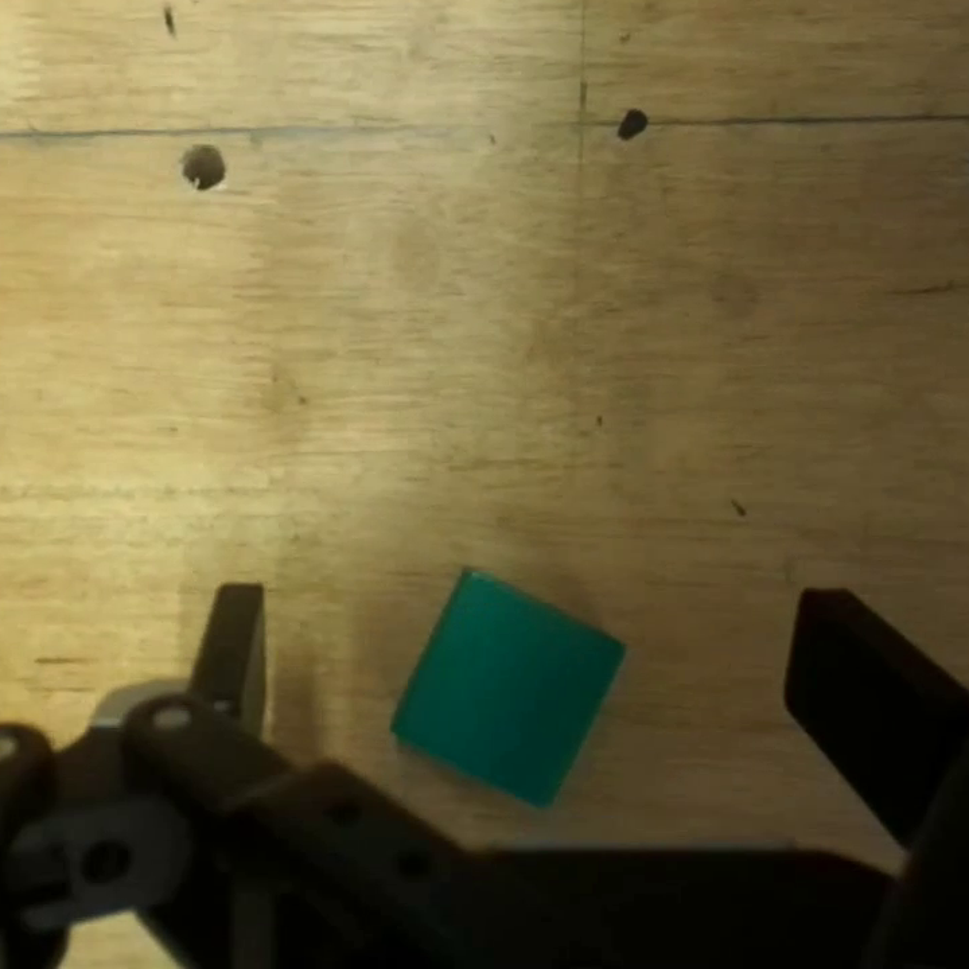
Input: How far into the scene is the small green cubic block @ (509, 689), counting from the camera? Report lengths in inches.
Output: About 7.0 in from the camera.
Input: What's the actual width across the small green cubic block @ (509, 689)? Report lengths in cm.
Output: I'd say 3.3 cm.
